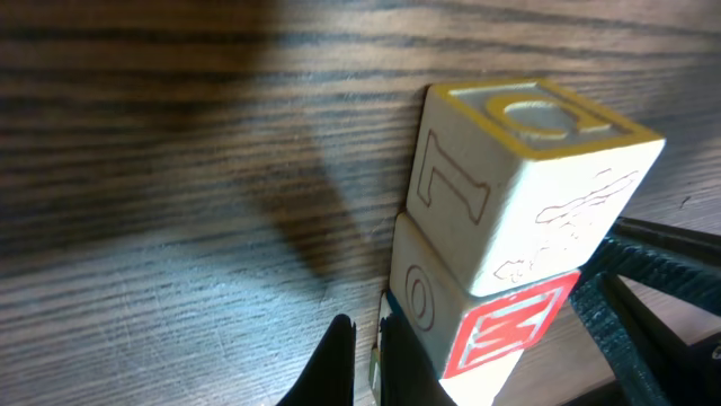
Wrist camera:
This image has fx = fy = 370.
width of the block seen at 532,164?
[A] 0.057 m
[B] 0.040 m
[B] 0.040 m
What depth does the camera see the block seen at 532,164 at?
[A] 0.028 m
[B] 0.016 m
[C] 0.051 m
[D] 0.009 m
[C] 0.051 m
